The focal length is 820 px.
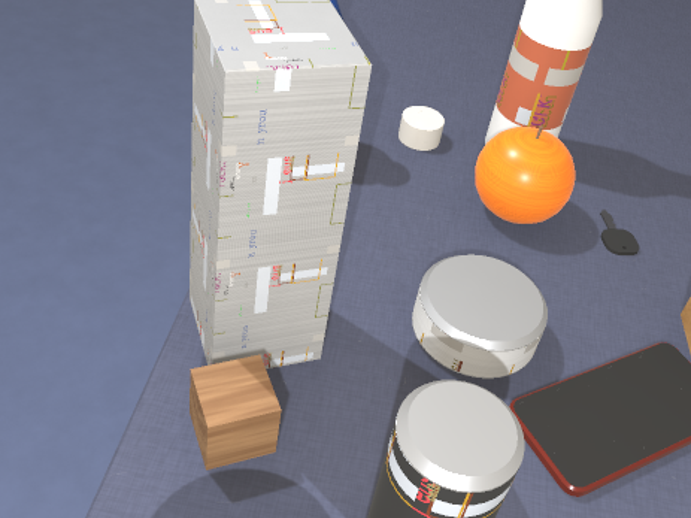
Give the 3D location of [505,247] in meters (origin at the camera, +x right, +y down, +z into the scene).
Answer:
(0.122, -0.009, 0.623)

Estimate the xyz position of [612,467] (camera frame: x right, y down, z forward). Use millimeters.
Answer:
(156, 122, 479)

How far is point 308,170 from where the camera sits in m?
0.409

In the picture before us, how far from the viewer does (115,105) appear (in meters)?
2.176

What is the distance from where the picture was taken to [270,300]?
467 mm

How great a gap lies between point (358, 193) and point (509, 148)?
12.3 centimetres

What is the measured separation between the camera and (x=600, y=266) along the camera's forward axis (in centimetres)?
62.1

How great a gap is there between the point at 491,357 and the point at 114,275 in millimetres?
1357

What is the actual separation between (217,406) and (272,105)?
0.537ft

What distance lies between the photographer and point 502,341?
50.3 centimetres

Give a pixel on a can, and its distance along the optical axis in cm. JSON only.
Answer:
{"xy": [439, 485], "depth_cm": 31.6}

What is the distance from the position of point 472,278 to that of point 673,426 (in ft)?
0.507

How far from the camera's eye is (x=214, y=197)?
0.416 metres

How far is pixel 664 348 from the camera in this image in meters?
0.555

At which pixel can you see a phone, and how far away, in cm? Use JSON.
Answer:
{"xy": [620, 417], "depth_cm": 50.7}

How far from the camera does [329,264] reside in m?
0.462
